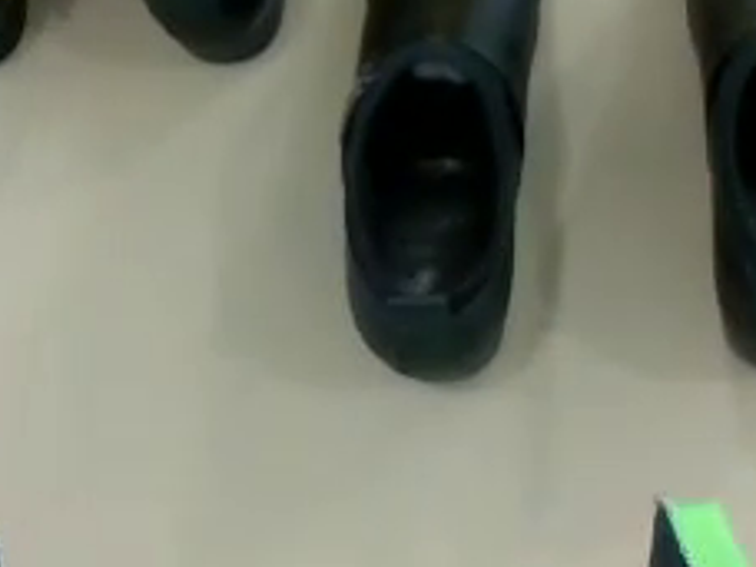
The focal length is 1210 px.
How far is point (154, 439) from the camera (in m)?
0.569
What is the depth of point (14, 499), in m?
0.574
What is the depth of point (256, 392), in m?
0.565
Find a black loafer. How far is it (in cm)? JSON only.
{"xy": [436, 107], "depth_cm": 54.5}
